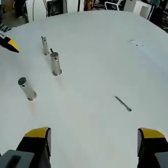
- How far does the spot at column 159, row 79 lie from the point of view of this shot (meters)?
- 0.302m.
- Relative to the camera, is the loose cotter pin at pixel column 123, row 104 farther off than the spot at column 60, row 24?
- No.
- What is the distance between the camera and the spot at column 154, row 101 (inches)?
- 9.9in.
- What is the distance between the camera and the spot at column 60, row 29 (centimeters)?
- 44.4cm.
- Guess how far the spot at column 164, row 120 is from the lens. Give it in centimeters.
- 21.8cm.
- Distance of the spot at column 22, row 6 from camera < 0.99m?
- No.
